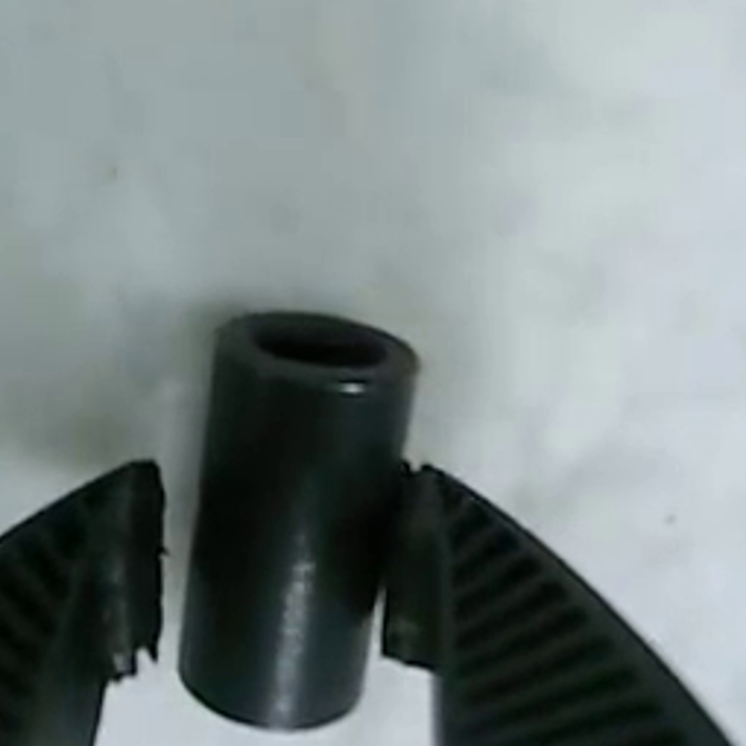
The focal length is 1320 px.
What's the depth of the upright black sleeve in this frame?
A) 118mm B) 196mm
A) 118mm

I'd like the real length of the upright black sleeve, please.
A) 20mm B) 14mm C) 40mm D) 28mm
C) 40mm

Estimate the upright black sleeve's real width, not how big it looks in the image.
A) 196mm B) 19mm C) 41mm D) 89mm
B) 19mm

